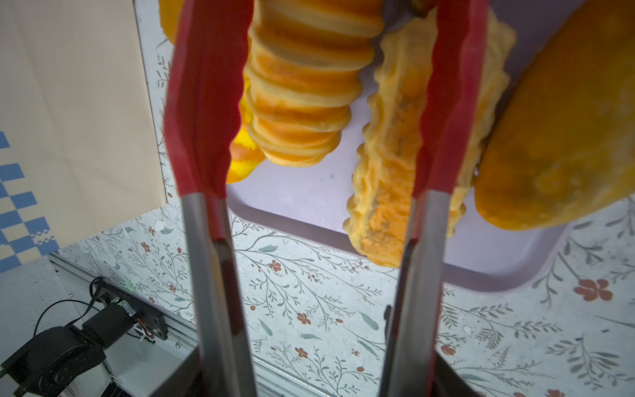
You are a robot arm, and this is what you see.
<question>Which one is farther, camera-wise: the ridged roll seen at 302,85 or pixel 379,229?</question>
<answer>Pixel 379,229</answer>
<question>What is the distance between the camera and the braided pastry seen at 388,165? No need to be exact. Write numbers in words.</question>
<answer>Twelve centimetres</answer>
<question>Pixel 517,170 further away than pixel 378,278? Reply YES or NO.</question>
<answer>NO</answer>
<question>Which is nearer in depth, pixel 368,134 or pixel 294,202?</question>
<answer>Pixel 368,134</answer>
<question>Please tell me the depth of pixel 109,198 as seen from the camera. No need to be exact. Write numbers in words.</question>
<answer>Twenty-four centimetres</answer>
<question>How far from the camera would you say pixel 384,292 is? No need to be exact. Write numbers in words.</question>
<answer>Twenty-one centimetres</answer>
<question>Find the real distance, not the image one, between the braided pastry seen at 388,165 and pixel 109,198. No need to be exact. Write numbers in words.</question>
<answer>Twenty-nine centimetres</answer>
